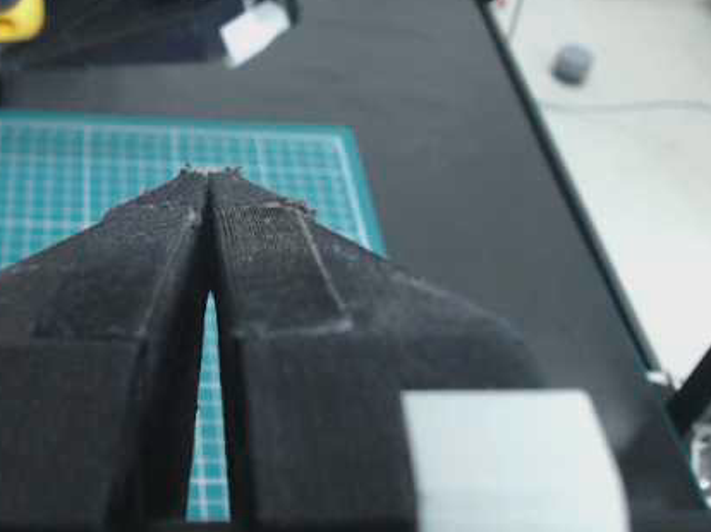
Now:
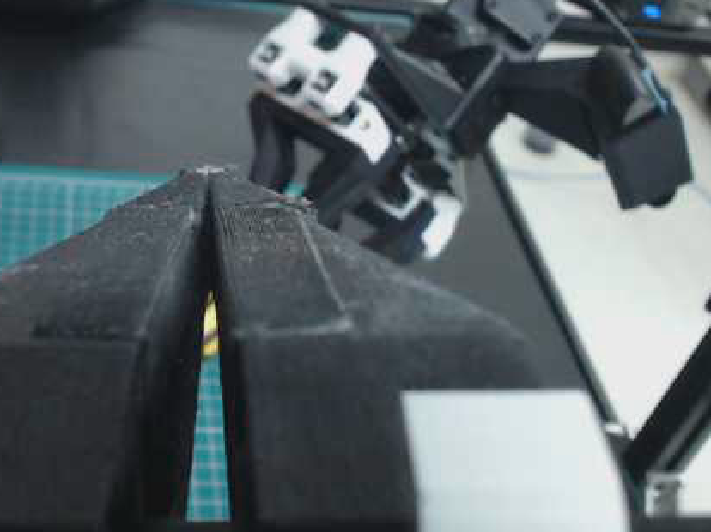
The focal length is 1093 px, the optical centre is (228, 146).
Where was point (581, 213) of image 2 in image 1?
[613, 143]
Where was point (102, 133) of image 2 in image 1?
[118, 75]
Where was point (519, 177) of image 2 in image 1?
[549, 108]
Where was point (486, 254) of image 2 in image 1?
[523, 196]
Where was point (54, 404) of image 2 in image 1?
on the gripper
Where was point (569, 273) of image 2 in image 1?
[600, 205]
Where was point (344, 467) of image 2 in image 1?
on the gripper
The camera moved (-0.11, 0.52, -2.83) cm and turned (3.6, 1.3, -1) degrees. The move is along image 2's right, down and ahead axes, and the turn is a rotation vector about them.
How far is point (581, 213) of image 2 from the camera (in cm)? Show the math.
In image 1: (613, 143)
Lens distortion: small
Corrected for the turn = (613, 143) rotated by (-3.6, -1.3, 1) degrees = (585, 218)
Shift in y = 218 - 213 = 5 px, too small to triangulate
Depth: about 187.8 cm
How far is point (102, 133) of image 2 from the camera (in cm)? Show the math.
In image 1: (118, 75)
Lens distortion: small
Corrected for the turn = (118, 75) rotated by (-3.6, -1.3, 1) degrees = (94, 142)
Shift in y = 142 - 133 = 9 px, too small to triangulate
Depth: about 66.1 cm
